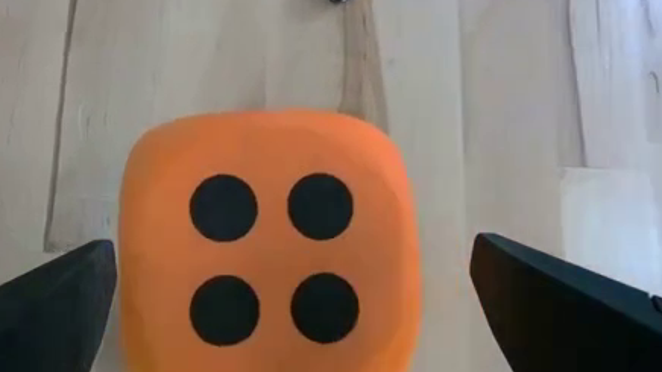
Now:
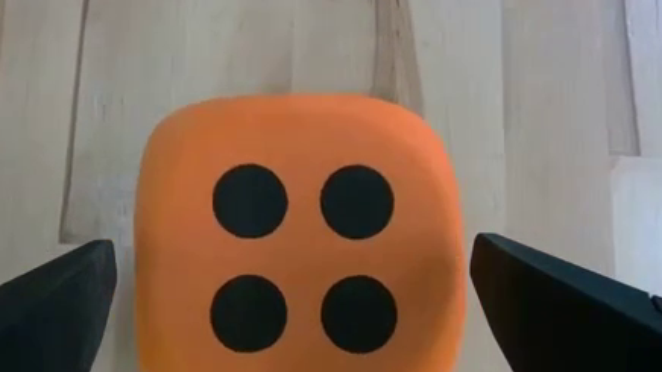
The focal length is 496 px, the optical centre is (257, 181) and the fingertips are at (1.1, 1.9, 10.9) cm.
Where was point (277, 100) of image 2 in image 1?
[249, 117]
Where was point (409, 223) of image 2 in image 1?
[367, 225]
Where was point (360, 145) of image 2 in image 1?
[324, 155]
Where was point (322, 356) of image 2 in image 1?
[293, 346]
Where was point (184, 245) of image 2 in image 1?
[165, 249]
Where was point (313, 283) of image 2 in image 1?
[283, 281]
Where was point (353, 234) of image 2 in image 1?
[317, 236]
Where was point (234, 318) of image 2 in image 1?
[212, 315]
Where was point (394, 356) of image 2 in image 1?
[358, 345]
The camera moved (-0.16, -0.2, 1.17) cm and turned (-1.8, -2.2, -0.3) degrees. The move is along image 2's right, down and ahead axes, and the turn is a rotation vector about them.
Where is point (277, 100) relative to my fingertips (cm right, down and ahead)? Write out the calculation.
Match in image 1: (249, 117)
Lens distortion: small
Without the rotation = (249, 117) rotated by (1.8, 2.2, 0.3) degrees = (268, 101)
Disparity in x = 268 - 277 = -9 px, too small to triangulate
Depth ~ 11.9 cm
Right of the camera = (x - centre x) * depth / focal length = (277 - 257) * 11.9 / 496 = 0.5 cm
Down from the camera = (y - centre y) * depth / focal length = (100 - 181) * 11.9 / 496 = -1.9 cm
From the fingertips = (right, down, depth) - fingertips = (0.5, -1.9, 11.9) - (1.1, 1.9, 10.9) = (-0.6, -3.8, 1.0) cm
Between the fingers? no
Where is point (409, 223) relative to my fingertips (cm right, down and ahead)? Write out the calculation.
Match in image 1: (367, 225)
Lens distortion: small
Without the rotation = (367, 225) rotated by (1.8, 2.2, 0.3) degrees = (387, 210)
Disparity in x = 387 - 409 = -22 px
Pixels from centre = 387 - 257 = 130 px
Depth = (focal length * move right - pixels from centre * move ahead) / disparity = (496 * (-0.16) - 130 * 1.17) / (-22) = (-79.36 - 152.1) / (-22) = -231.46 / (-22) = 10.5 cm
Right of the camera = (x - centre x) * depth / focal length = (409 - 257) * 10.5 / 496 = 3.2 cm
Down from the camera = (y - centre y) * depth / focal length = (223 - 181) * 10.5 / 496 = 0.9 cm
From the fingertips = (right, down, depth) - fingertips = (3.2, 0.9, 10.5) - (1.1, 1.9, 10.9) = (2.1, -1.0, -0.4) cm
Between the fingers? maybe
